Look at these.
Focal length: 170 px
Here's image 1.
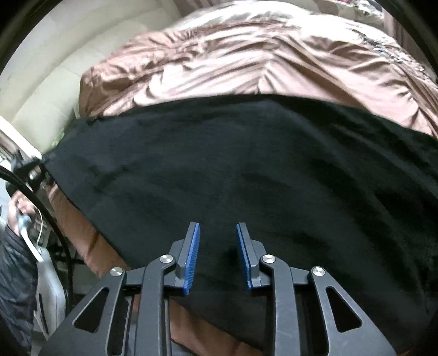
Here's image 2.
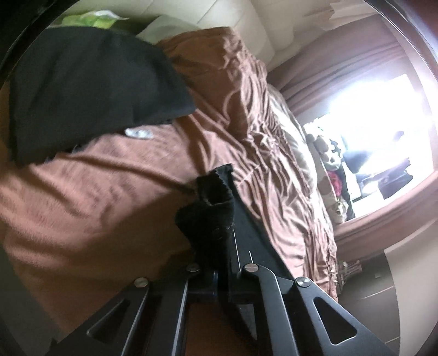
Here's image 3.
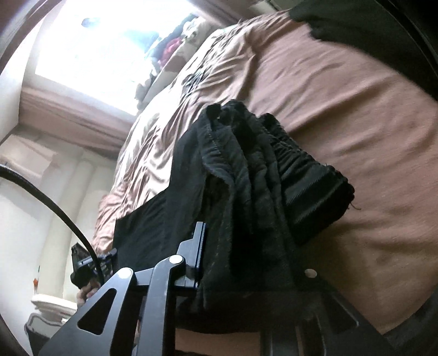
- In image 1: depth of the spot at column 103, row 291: 2.2 in
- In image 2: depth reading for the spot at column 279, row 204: 20.3 in
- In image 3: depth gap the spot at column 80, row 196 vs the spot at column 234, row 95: 36.5 in
